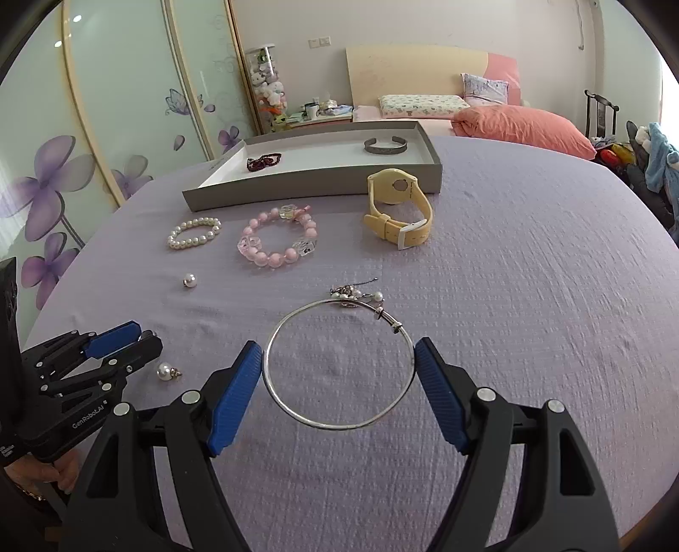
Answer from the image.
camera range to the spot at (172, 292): 21.2 cm
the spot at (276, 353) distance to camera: 15.8 cm
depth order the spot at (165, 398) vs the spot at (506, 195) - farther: The spot at (506, 195)
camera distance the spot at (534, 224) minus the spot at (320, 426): 8.7 cm
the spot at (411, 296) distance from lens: 17.4 cm
